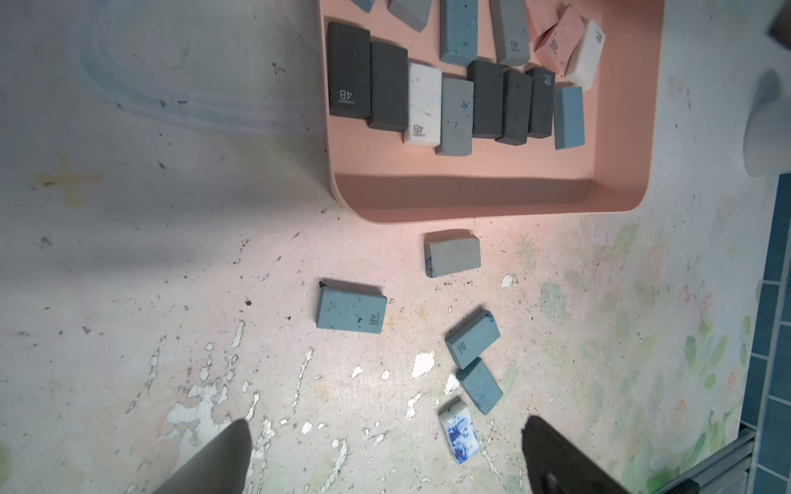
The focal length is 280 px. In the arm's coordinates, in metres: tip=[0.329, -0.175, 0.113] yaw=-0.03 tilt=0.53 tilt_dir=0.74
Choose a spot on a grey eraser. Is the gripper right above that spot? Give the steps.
Grey eraser: at (453, 253)
Spot straight below the gripper: (330, 333)
Gap right in the picture ≈ 0.093 m
Gap up in the picture ≈ 0.046 m
Picture right, in the arm's axes = (cos(yaw), sin(yaw)) = (cos(-0.03), sin(-0.03)) = (1.000, -0.030)
Picture up, in the arm's axes = (-sin(yaw), cos(yaw)) = (0.030, 1.000)
Move = gap right × picture right + gap up × picture up = 0.093 × (1.000, -0.030) + 0.046 × (0.030, 1.000) = (0.094, 0.043) m
Target = tip + move = (0.329, -0.175) + (0.094, 0.043) = (0.423, -0.132) m
Distance to move = √(0.094² + 0.043²) = 0.103 m
Lined up (within 0.02 m)? 0.103 ≥ 0.02, so no
